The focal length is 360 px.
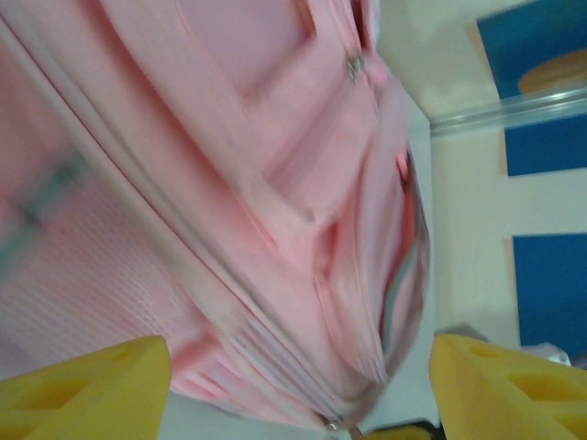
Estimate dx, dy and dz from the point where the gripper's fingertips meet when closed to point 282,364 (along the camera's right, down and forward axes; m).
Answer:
(-0.007, 0.032, 0.070)

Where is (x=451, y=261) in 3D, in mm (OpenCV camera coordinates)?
(311, 87, 709)

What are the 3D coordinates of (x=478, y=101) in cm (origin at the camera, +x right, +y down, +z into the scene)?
(34.6, -22.0, 67.3)

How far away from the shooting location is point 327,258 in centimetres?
17.3

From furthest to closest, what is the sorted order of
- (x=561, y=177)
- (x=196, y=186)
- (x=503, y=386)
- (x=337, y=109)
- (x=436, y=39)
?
(x=561, y=177)
(x=436, y=39)
(x=337, y=109)
(x=196, y=186)
(x=503, y=386)

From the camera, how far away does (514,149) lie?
67.8cm

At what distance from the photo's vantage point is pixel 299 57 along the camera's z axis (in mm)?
159

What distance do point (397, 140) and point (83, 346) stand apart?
0.665 feet

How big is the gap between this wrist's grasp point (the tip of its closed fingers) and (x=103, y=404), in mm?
47

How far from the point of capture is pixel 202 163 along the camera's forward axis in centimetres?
13.0

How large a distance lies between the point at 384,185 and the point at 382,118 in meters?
0.039

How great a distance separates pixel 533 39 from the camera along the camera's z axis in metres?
0.499

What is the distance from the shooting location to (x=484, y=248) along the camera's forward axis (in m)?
0.681

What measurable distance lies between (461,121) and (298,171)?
2.258 feet

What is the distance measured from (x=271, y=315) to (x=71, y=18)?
121mm

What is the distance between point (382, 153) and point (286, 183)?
8.8 cm

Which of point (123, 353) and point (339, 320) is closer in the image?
point (123, 353)

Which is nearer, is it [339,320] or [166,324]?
[166,324]

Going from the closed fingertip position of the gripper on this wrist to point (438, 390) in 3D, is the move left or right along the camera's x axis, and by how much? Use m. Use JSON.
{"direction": "right", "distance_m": 0.034}

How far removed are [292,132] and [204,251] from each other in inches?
2.41

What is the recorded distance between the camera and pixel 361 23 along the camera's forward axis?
0.194m

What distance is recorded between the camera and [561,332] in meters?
0.598

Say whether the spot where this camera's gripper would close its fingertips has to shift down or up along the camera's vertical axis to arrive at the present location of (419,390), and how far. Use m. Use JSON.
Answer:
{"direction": "down", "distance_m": 0.232}

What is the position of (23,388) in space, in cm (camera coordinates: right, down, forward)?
(-5.0, 3.2, 6.6)

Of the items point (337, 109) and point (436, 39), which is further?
point (436, 39)

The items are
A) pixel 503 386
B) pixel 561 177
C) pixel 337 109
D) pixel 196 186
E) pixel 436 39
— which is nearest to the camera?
pixel 503 386

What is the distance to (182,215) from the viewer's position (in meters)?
0.125
